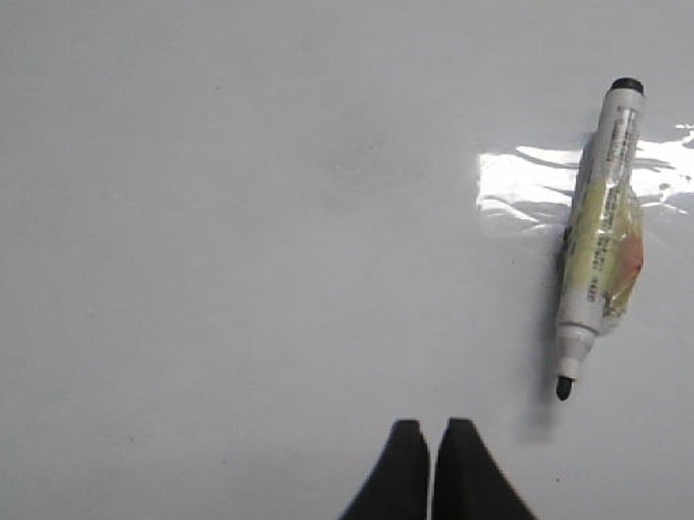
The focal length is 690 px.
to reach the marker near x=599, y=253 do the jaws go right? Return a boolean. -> true
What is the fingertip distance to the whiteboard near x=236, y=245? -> 17.9 centimeters
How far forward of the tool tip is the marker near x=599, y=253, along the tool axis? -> 13.3 centimeters
